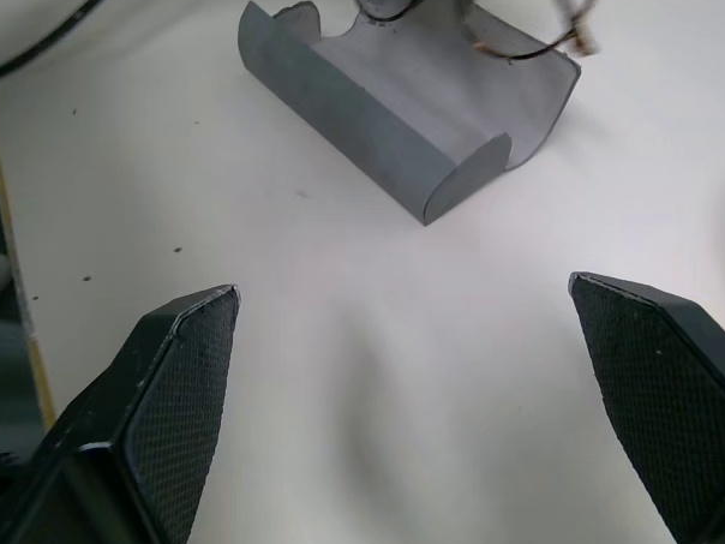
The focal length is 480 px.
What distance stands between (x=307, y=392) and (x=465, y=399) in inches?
2.18

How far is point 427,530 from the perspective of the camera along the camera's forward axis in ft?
0.471

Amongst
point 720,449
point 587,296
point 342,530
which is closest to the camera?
point 720,449

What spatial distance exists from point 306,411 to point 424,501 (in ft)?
0.157

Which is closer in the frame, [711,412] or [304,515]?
[711,412]

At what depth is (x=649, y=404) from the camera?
2.93 inches

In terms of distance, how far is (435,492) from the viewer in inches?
5.89

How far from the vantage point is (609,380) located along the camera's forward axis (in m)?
0.087

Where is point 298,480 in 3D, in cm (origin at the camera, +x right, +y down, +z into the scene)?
(-2.0, 6.6, 15.0)

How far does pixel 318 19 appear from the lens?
0.279 m

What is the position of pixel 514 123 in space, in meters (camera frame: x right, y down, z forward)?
(0.079, -0.077, 0.245)

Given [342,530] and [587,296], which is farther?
[342,530]

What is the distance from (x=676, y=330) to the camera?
2.69 inches

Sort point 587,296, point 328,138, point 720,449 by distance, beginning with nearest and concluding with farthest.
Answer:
point 720,449, point 587,296, point 328,138

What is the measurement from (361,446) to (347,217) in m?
0.100

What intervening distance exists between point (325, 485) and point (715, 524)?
110 millimetres

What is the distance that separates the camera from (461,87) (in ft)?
0.837

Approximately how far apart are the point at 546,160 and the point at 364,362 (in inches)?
5.85

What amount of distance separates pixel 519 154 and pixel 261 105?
0.455ft

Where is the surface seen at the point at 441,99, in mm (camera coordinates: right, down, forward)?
(44, -97, 264)

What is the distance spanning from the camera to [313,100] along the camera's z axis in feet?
0.734

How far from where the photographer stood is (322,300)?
18.7 centimetres

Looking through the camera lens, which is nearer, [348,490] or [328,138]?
[348,490]
